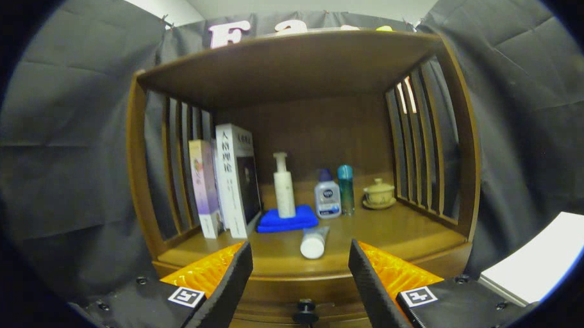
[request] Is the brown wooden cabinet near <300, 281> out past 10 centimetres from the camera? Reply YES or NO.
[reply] YES
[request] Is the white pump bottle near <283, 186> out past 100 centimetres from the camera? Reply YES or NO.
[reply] NO
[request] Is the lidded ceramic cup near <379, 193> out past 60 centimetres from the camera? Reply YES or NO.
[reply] NO
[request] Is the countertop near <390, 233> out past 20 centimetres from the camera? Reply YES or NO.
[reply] YES
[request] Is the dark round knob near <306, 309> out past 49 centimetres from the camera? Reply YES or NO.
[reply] NO
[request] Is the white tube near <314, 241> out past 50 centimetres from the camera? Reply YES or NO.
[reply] NO
